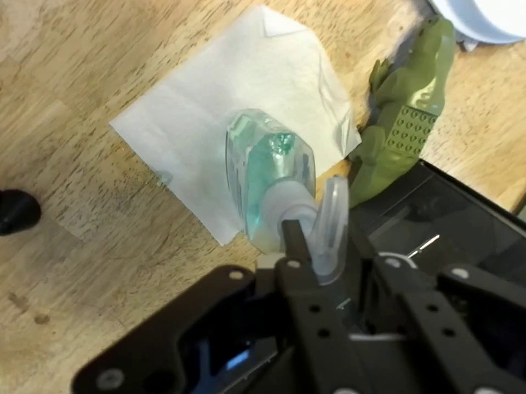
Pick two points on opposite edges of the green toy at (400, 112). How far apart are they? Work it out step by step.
Real size ≈ 12.9 cm
Edges: (380, 193), (424, 24)
Size in pixels = √((424 - 380)² + (193 - 24)²) = 175 px
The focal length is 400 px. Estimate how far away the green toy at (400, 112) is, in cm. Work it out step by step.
Distance from the camera = focal length · real size / size in pixels = 400 · 12.9 / 175 = 29.5 cm
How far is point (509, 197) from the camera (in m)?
0.41
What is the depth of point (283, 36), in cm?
30.4
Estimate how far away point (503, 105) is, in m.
0.36
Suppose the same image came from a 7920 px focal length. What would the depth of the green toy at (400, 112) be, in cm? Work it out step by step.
Distance from the camera = focal length · real size / size in pixels = 7920 · 12.9 / 175 = 583.8 cm
